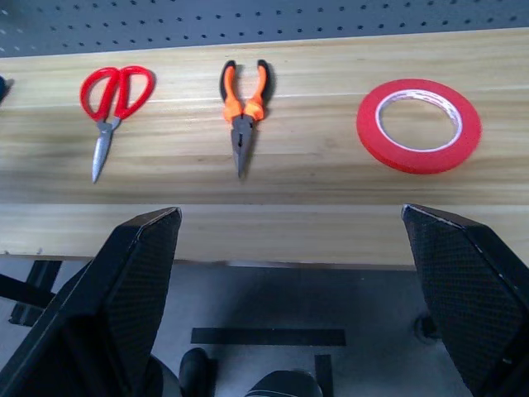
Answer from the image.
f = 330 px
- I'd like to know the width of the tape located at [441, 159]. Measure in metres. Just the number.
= 0.113
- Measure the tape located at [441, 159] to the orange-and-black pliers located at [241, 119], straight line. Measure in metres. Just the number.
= 0.192
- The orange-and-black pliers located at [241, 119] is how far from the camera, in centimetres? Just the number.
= 33.1
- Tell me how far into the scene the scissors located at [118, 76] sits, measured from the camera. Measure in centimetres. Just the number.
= 39.7
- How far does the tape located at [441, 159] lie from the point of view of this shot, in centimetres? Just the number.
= 29.0
